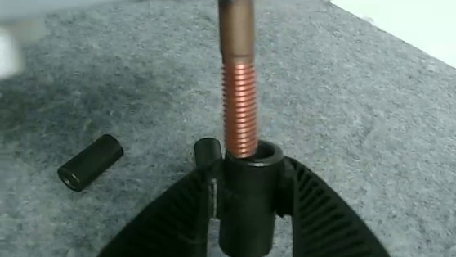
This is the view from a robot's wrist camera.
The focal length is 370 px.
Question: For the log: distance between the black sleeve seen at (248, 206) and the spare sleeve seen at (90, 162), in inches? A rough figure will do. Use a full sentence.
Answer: From the black sleeve seen at (248, 206) to the spare sleeve seen at (90, 162) it is 6 in.

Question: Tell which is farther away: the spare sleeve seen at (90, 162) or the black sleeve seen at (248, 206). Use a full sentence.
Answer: Looking at the spare sleeve seen at (90, 162) and the black sleeve seen at (248, 206), the one further back is the spare sleeve.

